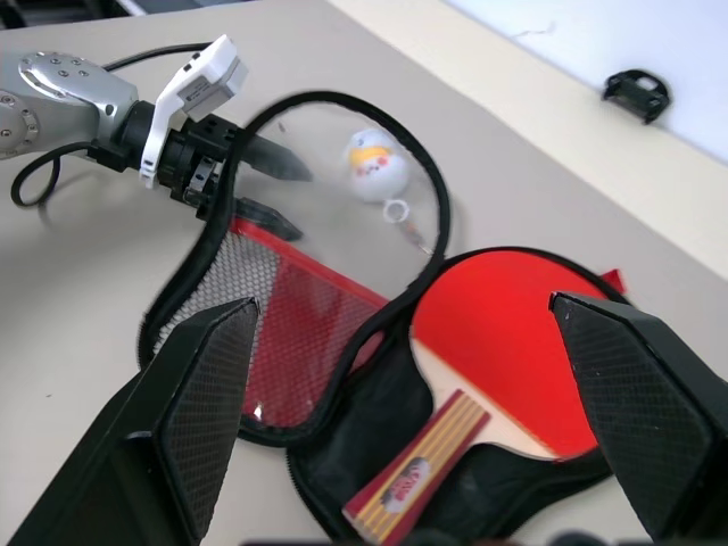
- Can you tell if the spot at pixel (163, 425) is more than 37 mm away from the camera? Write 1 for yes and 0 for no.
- 1
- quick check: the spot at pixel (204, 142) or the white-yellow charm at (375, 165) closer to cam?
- The spot at pixel (204, 142).
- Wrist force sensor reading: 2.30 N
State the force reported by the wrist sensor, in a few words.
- 2.30 N
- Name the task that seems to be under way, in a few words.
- Handling a table tennis paddle case
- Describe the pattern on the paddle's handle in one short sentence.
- The handle has lengthwise red and tan stripes with a small oval emblem.
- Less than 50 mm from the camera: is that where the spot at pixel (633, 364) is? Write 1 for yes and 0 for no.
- 0
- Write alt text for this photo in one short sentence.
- A robot arm reaches toward an open black case holding a red table tennis paddle, with a small round charm nearby.
